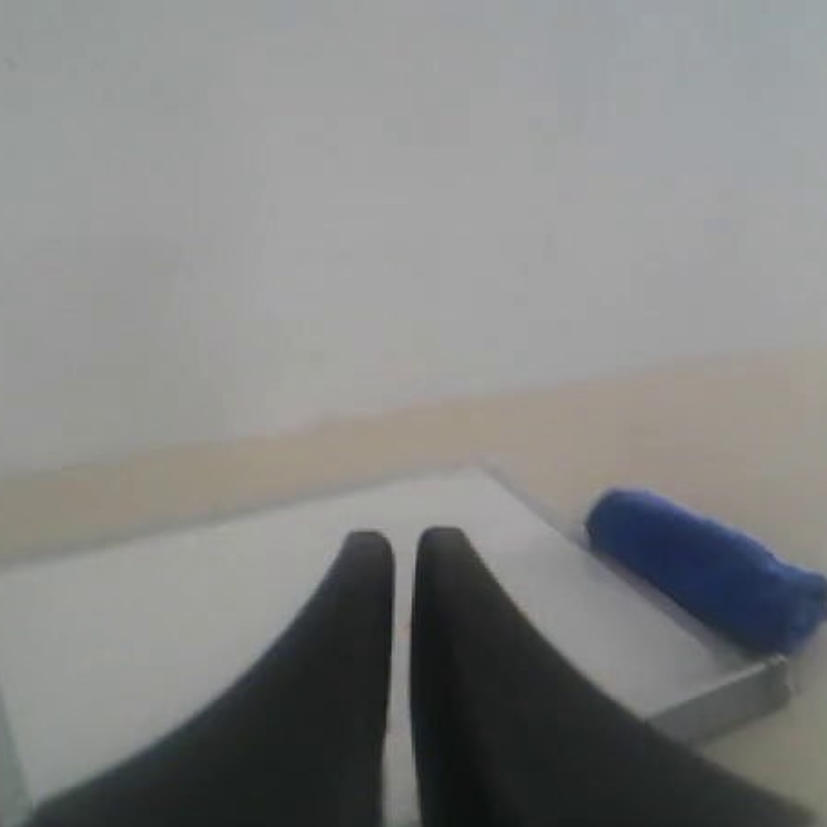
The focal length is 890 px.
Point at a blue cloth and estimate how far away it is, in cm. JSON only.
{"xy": [709, 567], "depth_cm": 57.5}
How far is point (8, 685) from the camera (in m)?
0.48
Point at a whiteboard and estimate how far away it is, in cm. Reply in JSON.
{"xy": [193, 620], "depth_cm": 54.3}
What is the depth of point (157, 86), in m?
0.59
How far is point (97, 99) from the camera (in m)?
0.58
